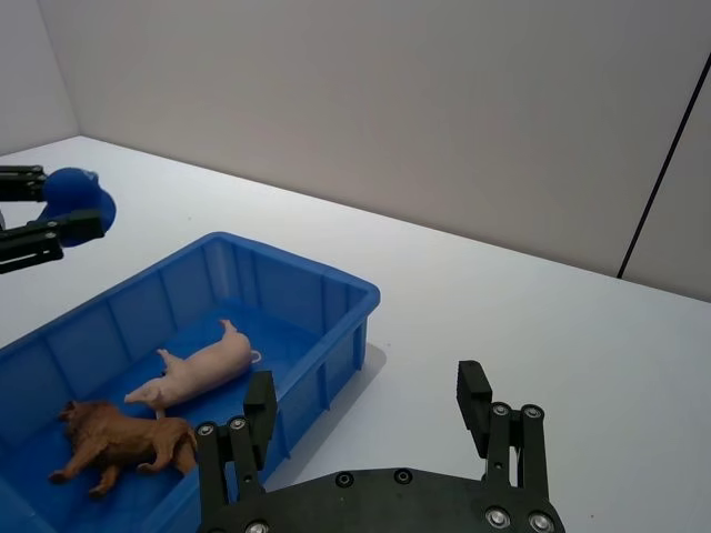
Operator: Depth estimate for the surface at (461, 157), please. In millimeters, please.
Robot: 500 mm
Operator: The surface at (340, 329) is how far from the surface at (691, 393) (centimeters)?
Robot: 28.3 cm
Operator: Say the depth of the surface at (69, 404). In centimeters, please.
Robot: 29.0 cm
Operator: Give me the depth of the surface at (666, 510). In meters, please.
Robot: 0.266 m
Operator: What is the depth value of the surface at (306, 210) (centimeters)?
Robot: 59.0 cm
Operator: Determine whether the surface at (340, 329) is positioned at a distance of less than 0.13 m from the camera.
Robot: no
